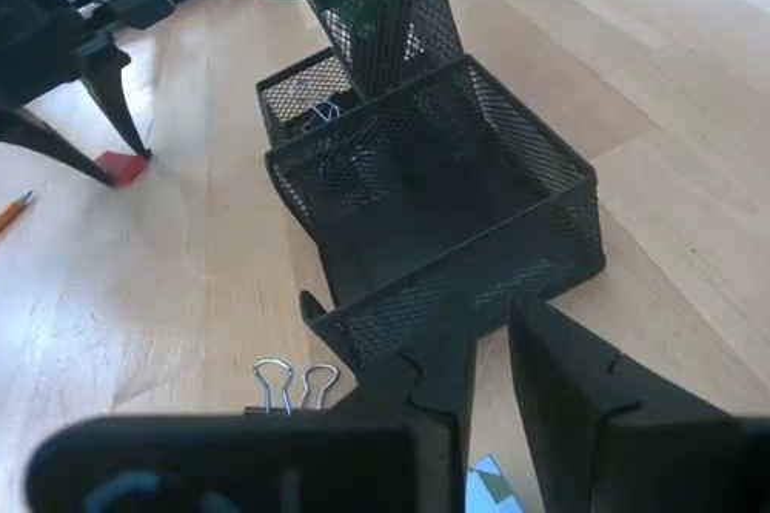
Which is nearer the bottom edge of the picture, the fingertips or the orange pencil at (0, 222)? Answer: The fingertips are closer to the bottom edge than the orange pencil at (0, 222).
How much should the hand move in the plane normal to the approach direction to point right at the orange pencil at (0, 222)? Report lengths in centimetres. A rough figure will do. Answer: Shift 34 centimetres left and 6 centimetres down.
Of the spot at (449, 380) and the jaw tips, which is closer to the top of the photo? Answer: The jaw tips are closer to the top edge than the spot at (449, 380).
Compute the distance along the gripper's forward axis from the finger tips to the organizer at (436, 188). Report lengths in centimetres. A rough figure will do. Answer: Close to 15 centimetres.
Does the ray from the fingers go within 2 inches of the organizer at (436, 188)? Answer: yes
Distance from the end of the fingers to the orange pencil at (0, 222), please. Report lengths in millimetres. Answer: I estimate 426 millimetres.
